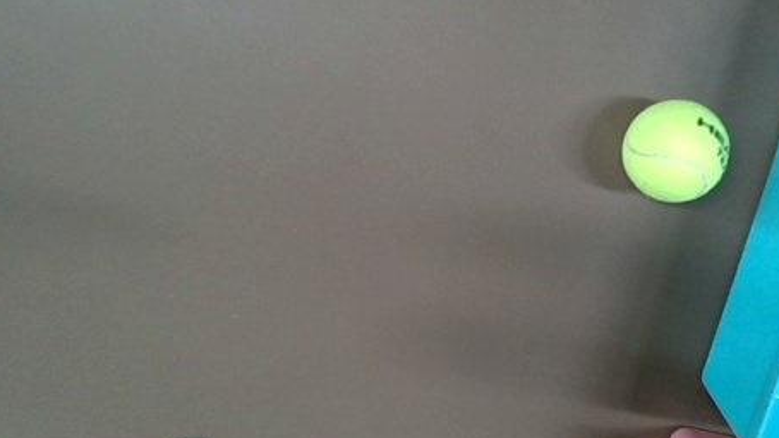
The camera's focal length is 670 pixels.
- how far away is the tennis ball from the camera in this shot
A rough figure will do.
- 16 inches.
